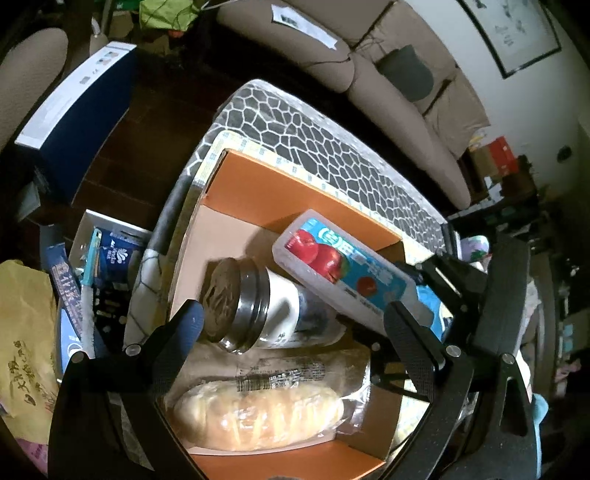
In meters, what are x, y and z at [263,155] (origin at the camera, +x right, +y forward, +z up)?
(-0.041, 0.300, 0.114)

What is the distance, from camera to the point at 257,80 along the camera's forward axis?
0.350 metres

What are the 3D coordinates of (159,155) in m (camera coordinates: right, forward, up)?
(-0.419, 0.590, 0.259)

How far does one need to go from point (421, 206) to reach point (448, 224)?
228mm

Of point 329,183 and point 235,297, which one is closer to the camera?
point 235,297

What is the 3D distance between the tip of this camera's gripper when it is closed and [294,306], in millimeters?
48

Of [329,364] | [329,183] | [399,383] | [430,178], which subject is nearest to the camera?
[399,383]

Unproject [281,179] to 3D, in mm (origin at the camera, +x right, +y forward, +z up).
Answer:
(-10, 191, 50)

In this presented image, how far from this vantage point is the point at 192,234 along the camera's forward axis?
217 millimetres

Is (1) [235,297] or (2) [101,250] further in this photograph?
(2) [101,250]

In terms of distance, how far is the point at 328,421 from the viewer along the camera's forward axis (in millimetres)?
182

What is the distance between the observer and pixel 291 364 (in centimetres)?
18.0

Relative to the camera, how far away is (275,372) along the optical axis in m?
0.165

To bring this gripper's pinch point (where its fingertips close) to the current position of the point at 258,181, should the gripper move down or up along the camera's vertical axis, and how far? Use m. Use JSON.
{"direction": "up", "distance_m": 0.085}

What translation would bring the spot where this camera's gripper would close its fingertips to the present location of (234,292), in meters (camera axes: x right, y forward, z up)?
(-0.040, 0.020, -0.003)

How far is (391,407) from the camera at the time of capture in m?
0.196

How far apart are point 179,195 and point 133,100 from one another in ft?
2.402

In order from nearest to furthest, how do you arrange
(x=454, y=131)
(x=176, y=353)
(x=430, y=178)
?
(x=176, y=353) → (x=430, y=178) → (x=454, y=131)

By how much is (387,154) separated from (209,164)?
39.69 inches

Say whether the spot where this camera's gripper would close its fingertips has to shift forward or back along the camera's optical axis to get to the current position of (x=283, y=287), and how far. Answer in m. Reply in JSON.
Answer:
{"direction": "forward", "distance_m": 0.042}

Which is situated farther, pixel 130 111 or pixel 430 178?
pixel 430 178

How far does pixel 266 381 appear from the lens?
0.155m

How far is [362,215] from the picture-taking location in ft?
0.761

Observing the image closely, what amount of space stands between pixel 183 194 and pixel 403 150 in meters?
1.045

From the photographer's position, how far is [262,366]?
0.165m

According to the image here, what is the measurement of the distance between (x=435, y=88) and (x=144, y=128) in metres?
1.638

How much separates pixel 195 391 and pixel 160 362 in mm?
126
